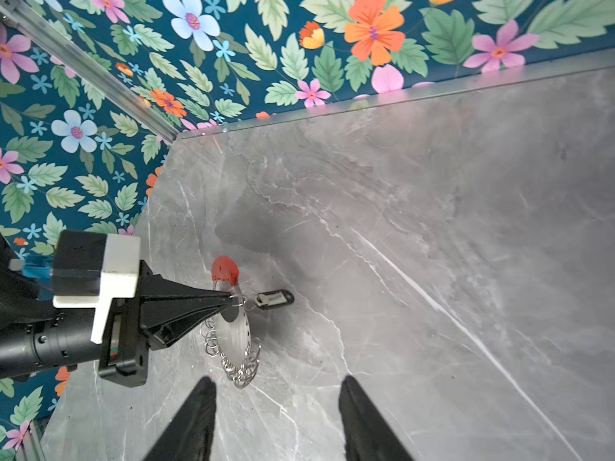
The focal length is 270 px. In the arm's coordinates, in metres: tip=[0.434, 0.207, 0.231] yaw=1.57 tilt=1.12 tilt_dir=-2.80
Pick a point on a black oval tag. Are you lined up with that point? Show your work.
Black oval tag: at (273, 299)
Where the gripper would land, going straight down: (406, 400)
Gap right in the picture ~ -0.109 m
Gap up in the picture ~ 0.096 m
Picture right, in the arm's axes = (cos(yaw), sin(yaw)) = (cos(1.57), sin(1.57)) = (0.001, 1.000)
Picture up, in the arm's axes = (-sin(yaw), cos(yaw)) = (-1.000, 0.001)
Move = gap right * picture right + gap up * picture up = -0.109 * (0.001, 1.000) + 0.096 * (-1.000, 0.001) = (-0.096, -0.109) m
New position = tip + move = (0.434, 0.207) + (-0.096, -0.109) = (0.338, 0.098) m
Distance to move = sqrt((-0.096)**2 + (-0.109)**2) = 0.145 m
Lined up (within 0.02 m)? 0.145 >= 0.02, so no
